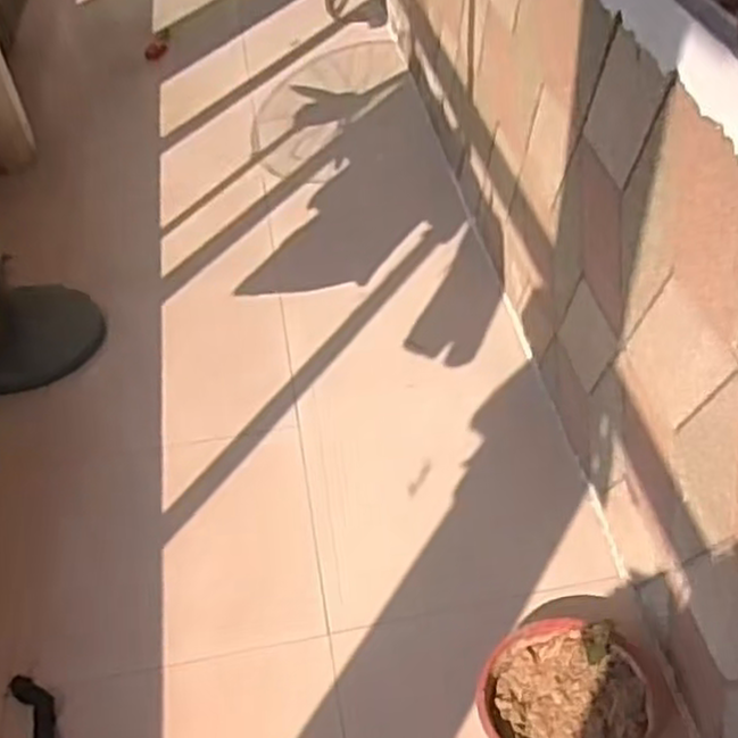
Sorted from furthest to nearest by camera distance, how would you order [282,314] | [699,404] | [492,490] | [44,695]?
1. [282,314]
2. [492,490]
3. [44,695]
4. [699,404]

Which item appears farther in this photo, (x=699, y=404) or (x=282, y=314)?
(x=282, y=314)

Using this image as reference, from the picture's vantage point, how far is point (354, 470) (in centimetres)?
184.4

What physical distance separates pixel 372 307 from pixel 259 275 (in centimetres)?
34.7

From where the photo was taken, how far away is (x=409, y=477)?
1.823 m

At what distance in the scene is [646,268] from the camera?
4.502 ft

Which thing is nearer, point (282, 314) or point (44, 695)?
point (44, 695)

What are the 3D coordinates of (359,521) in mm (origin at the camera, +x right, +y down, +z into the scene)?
(-14, 330, 1732)

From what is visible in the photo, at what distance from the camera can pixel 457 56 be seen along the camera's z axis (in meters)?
2.493

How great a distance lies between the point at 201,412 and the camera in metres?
2.040

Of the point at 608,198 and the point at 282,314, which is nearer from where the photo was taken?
the point at 608,198

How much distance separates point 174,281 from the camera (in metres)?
2.441

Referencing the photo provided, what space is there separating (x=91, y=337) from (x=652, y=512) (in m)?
1.489

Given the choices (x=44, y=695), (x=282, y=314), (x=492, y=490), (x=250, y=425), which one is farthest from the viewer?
(x=282, y=314)

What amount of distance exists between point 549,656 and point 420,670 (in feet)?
0.905

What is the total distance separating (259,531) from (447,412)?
0.525m

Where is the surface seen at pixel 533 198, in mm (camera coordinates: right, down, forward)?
(382, -368, 1927)

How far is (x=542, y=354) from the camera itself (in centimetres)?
200.0

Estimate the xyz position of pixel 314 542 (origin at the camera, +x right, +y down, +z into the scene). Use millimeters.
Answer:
(-109, 370, 1706)

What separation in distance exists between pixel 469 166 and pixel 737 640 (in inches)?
68.23

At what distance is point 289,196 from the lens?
274.7cm

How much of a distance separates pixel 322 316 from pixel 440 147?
34.67 inches

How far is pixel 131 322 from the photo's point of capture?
2299 mm
